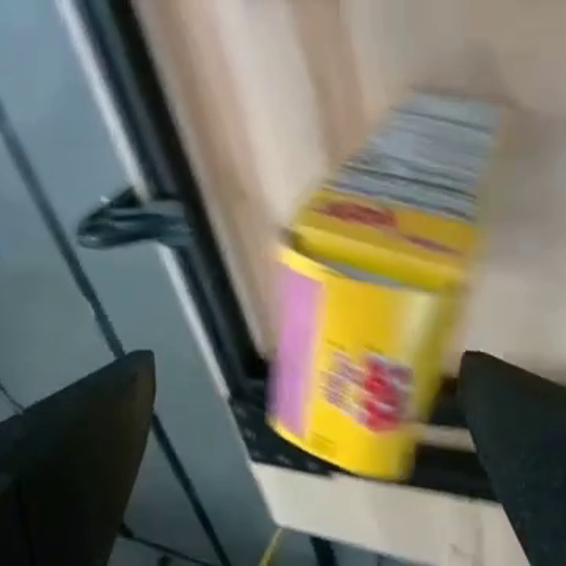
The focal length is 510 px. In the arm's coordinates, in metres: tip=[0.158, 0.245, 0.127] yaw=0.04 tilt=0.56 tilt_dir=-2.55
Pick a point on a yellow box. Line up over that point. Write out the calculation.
Yellow box: at (374, 257)
Spot straight below the gripper: (338, 340)
Error right in the picture ≈ 0.004 m
Error up in the picture ≈ 0.021 m
Picture right, in the arm's axes = (cos(yaw), sin(yaw)) = (cos(0.04), sin(0.04)) = (0.999, 0.040)
Picture up, in the arm's axes = (-sin(yaw), cos(yaw)) = (-0.040, 0.999)
Move = error right × picture right + error up × picture up = 0.004 × (0.999, 0.040) + 0.021 × (-0.040, 0.999) = (0.003, 0.021) m
Goal = tip + move = (0.158, 0.245) + (0.003, 0.021) = (0.161, 0.266) m
Distance to move = √(0.003² + 0.021²) = 0.021 m
Lined up to begin with (within 0.02 m)? 0.021 ≥ 0.02, so no
